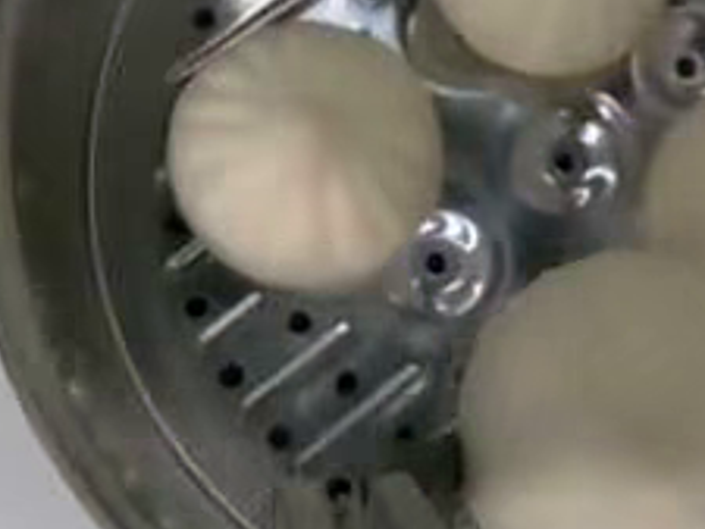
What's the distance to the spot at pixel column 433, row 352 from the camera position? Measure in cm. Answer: Roughly 31.7 cm.
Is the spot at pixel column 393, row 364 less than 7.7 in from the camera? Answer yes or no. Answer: No.
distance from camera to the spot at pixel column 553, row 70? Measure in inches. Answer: Roughly 11.8 in.
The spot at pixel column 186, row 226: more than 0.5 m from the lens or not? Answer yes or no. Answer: No.
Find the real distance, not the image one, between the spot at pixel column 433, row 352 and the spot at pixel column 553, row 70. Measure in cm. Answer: Roughly 9.3 cm.
